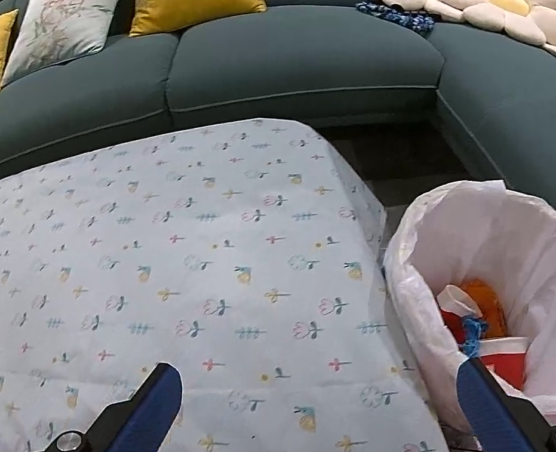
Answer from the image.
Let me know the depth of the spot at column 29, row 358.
It's roughly 273 mm from the lens.
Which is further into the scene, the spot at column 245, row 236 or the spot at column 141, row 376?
The spot at column 245, row 236 is further.
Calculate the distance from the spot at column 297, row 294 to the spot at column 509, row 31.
Around 1175 mm, point to point.
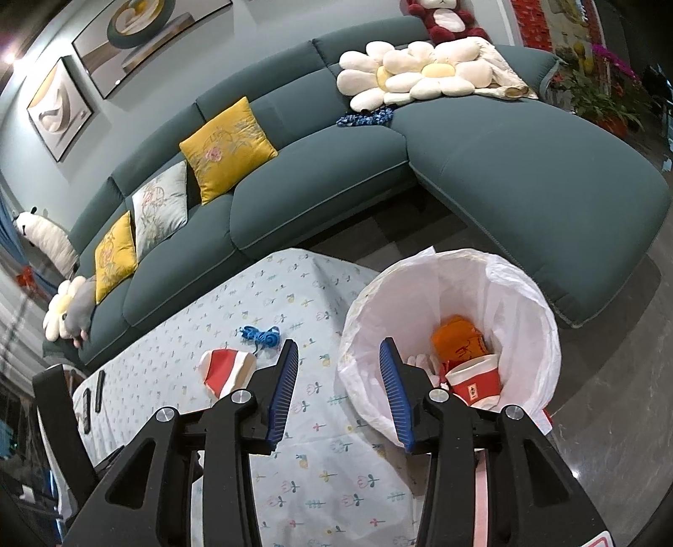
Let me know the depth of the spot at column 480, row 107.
It's roughly 667 mm from the lens.
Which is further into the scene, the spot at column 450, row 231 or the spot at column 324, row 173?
The spot at column 450, row 231 is further.
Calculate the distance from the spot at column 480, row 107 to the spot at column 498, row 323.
Around 808 mm, point to point.
